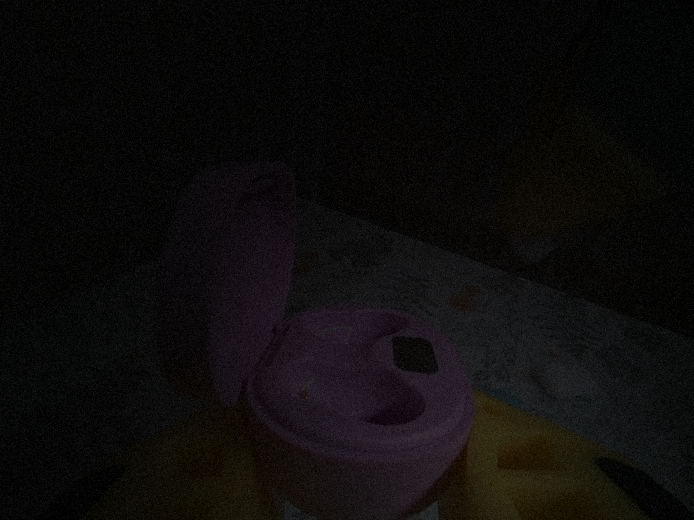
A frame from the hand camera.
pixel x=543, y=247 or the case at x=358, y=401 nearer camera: The case at x=358, y=401
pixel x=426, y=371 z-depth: 78mm
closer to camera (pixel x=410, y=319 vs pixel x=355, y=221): Pixel x=410, y=319
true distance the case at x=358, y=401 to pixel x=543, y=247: 90mm
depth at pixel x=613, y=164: 106mm
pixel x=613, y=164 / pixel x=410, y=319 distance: 65mm
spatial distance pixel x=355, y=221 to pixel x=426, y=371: 712mm
